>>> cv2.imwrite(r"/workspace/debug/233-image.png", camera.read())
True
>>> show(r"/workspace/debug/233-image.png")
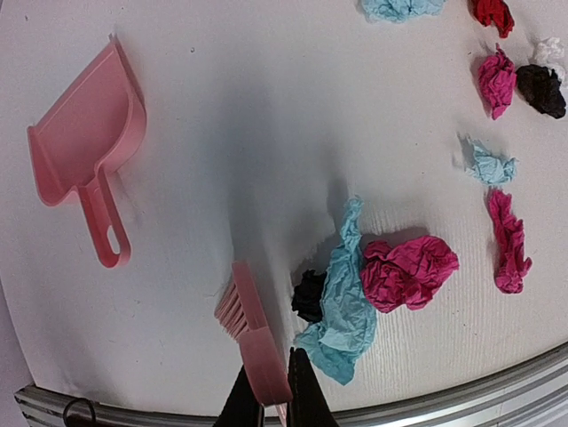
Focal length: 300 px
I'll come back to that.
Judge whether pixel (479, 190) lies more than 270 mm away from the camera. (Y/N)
N
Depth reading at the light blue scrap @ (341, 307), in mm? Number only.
190
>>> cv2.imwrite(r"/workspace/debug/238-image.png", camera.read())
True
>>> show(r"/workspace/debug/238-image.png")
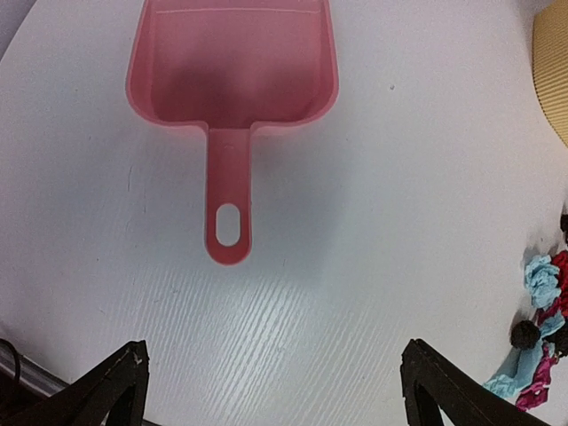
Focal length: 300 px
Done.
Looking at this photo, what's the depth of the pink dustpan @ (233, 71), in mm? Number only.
199
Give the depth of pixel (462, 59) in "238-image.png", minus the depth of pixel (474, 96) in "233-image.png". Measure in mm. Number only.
32
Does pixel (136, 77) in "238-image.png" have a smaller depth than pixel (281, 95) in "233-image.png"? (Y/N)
Y
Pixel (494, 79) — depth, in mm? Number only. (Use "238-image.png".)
231
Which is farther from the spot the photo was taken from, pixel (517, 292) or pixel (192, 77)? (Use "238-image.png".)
pixel (517, 292)
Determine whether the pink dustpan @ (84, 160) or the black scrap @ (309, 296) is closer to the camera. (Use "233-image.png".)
black scrap
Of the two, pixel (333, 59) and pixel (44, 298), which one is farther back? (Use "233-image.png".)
pixel (44, 298)
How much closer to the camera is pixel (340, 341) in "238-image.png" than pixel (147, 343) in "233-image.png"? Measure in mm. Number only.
34
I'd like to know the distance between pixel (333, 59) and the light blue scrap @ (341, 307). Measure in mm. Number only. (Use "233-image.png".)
180
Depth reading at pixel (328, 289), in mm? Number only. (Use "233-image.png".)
190
